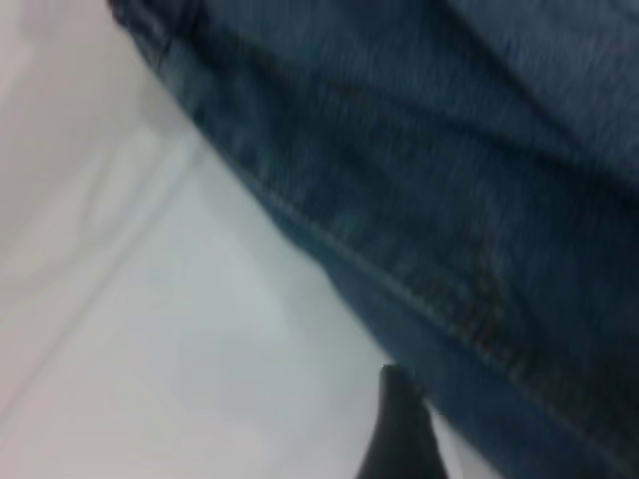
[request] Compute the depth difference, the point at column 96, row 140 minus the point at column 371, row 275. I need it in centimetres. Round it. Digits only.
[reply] 8
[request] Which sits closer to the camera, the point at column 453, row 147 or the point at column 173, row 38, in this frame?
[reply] point at column 453, row 147
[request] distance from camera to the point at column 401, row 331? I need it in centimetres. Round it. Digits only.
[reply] 17
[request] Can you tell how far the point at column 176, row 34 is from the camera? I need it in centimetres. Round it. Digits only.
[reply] 22
